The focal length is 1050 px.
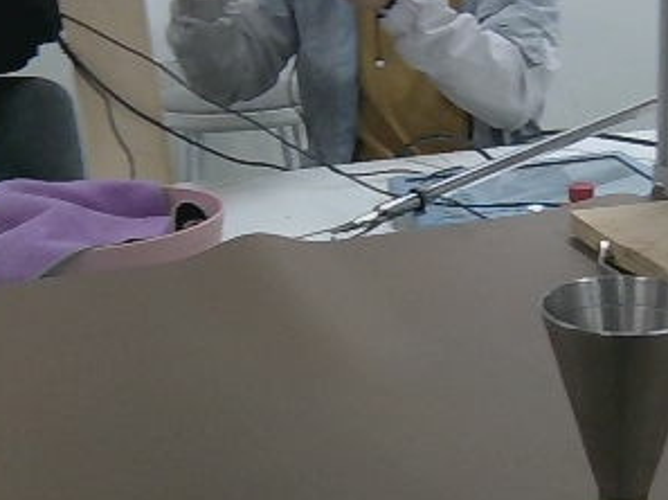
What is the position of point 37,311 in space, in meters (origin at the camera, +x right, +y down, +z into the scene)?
(-0.177, 0.038, 0.659)

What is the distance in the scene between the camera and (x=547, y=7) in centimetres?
149.0

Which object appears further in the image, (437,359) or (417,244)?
(417,244)

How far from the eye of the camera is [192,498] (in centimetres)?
42.7

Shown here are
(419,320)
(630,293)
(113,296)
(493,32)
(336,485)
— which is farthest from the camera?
(493,32)

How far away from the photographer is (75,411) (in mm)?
516

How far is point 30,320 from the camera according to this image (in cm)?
64.2

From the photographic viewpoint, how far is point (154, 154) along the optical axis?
1.293m

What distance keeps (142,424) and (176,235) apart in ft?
1.104

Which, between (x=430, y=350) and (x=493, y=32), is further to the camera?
(x=493, y=32)

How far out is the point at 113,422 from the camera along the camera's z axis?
0.502 metres

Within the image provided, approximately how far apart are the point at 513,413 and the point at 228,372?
0.154 m

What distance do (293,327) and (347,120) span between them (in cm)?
101.4

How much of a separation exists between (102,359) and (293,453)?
16.1cm

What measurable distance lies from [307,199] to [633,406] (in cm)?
102.6

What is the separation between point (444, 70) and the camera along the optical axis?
1.403 metres

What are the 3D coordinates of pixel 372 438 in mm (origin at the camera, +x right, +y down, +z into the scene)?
(17, 84, 464)

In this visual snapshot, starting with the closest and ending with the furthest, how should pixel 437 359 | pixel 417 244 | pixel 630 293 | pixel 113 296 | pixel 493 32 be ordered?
pixel 630 293 → pixel 437 359 → pixel 113 296 → pixel 417 244 → pixel 493 32

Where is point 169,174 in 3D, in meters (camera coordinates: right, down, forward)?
(-0.195, -0.090, 1.311)

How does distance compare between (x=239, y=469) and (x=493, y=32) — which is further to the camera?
(x=493, y=32)

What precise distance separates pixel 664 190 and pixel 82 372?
1.484ft

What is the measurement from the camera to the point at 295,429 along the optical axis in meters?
0.478

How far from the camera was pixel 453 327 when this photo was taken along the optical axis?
582 mm
